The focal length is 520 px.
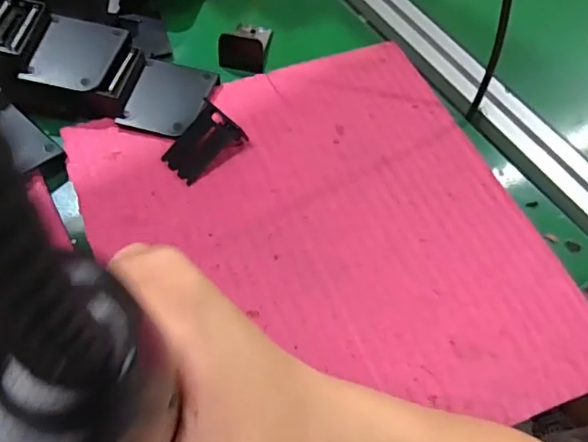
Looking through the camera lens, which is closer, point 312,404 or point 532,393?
point 312,404

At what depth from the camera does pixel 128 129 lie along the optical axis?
404 mm

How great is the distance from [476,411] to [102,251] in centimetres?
26.1

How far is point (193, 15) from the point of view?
19.37 inches

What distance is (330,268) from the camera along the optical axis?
0.360 metres

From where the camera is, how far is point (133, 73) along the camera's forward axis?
16.43 inches

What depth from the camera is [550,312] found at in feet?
1.173

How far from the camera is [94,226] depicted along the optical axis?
361 mm

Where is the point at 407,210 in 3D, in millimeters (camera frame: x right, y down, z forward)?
(83, -8, 388)

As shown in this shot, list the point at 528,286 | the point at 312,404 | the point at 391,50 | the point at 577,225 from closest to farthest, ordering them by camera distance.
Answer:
the point at 312,404 → the point at 528,286 → the point at 577,225 → the point at 391,50

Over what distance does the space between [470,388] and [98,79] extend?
34.0 centimetres

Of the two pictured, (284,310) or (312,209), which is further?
(312,209)

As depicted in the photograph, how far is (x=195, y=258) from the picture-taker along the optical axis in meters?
0.360

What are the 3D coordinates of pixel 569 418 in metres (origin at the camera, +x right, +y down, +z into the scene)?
(0.492, 0.354, 0.956)

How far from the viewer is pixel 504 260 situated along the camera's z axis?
1.224ft

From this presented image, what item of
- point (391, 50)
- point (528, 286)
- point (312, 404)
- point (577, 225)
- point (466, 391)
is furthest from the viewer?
point (391, 50)

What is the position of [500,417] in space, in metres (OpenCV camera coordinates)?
(0.127, 0.121, 0.329)

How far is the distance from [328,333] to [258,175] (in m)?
0.130

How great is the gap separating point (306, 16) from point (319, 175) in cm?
19.8

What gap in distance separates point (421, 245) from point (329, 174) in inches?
3.38

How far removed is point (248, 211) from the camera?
38.1 centimetres

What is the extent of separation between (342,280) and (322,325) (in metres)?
0.035
